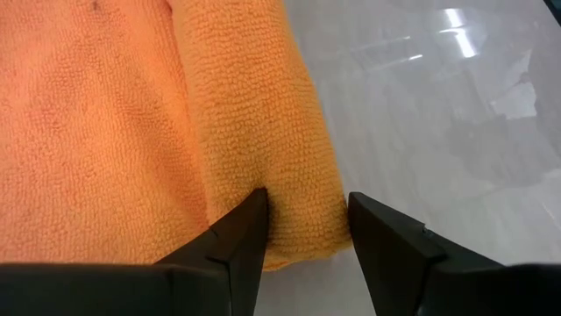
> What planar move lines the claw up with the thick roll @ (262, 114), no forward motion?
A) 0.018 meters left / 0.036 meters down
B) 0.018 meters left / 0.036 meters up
B
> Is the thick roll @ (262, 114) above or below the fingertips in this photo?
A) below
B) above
B
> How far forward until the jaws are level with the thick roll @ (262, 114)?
0.006 meters
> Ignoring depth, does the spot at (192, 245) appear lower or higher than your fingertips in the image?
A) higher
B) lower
B
